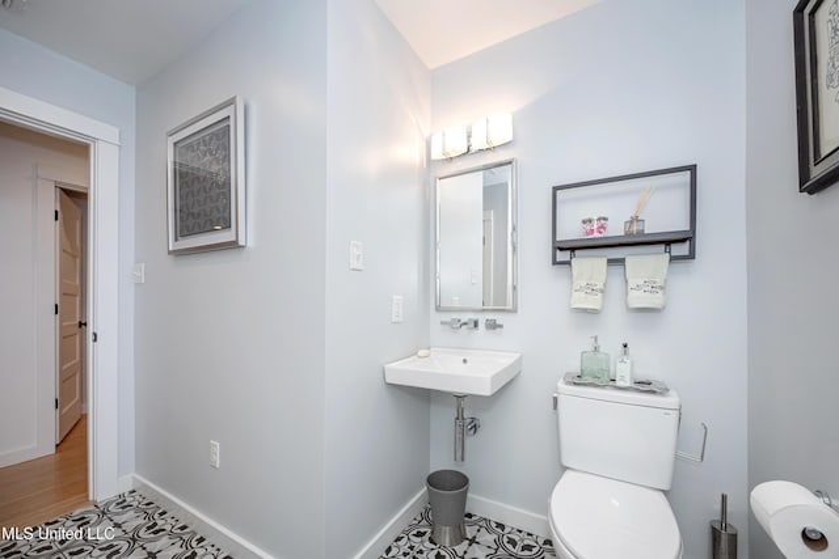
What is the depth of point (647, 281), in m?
1.441
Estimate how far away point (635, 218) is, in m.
1.506
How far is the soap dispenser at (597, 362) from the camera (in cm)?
156.2
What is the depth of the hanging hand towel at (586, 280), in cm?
156.6
